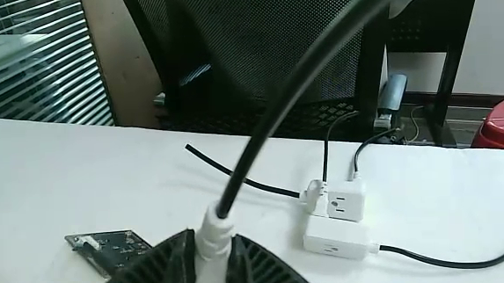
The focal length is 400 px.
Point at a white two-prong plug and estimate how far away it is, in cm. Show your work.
Pixel: (214, 227)
Endpoints: (196, 253), (230, 254)
Size in the image = sqrt((230 - 196)^2 + (254 - 253)^2) = 34 px
Real size: about 1.1 cm
Depth = focal length * real size / size in the image = 400 * 1.1 / 34 = 12.9 cm
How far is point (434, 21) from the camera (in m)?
1.70
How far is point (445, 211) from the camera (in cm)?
34.8
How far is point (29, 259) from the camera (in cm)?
33.9
